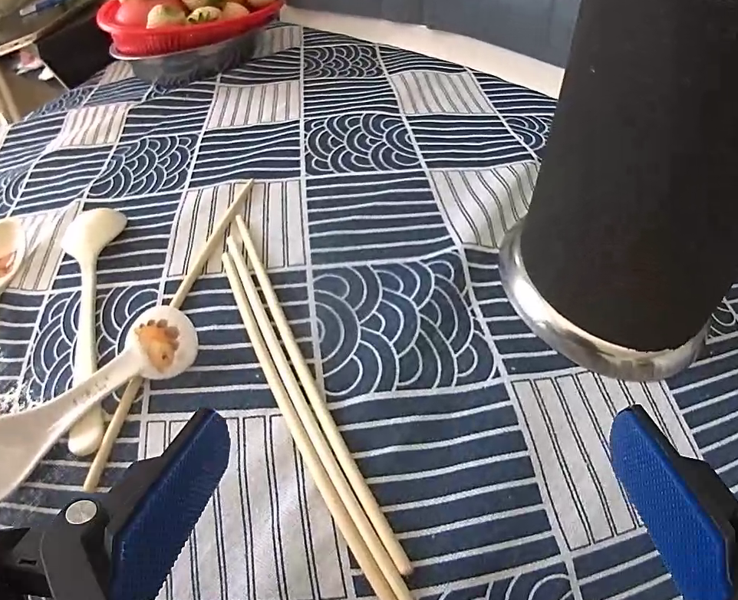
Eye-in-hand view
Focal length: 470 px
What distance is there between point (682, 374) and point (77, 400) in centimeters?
Around 26.4 centimeters.
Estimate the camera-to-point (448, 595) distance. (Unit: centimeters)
Around 13.0 centimeters.
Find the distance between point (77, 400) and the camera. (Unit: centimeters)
Around 16.4 centimeters.
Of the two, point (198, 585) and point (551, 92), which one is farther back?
Point (551, 92).
